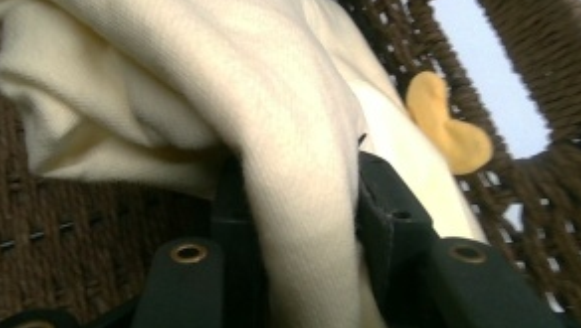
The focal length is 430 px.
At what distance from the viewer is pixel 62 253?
16.5cm

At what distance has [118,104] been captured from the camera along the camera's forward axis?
0.083 meters

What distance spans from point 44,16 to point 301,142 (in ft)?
0.181

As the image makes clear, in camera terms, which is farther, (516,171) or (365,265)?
(516,171)

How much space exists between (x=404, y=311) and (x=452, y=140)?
11.6 centimetres

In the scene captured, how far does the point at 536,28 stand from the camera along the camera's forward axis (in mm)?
153

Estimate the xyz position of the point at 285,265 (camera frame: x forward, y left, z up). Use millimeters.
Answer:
(74, 1, -17)

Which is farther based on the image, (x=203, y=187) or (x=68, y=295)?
(x=68, y=295)

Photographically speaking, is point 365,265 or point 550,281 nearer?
point 365,265

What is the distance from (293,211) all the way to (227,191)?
1.8 centimetres

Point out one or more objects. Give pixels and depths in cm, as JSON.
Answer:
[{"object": "cloth", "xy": [235, 112], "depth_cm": 7.1}]

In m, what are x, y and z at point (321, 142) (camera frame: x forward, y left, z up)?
(0.074, -0.005, 0.004)

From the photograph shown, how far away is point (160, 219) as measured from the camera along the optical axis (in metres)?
0.181

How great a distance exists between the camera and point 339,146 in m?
0.077

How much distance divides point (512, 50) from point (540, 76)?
14 mm

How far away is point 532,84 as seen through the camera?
159 millimetres

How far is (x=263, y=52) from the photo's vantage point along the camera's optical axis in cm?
7.8

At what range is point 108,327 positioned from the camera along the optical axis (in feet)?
0.213
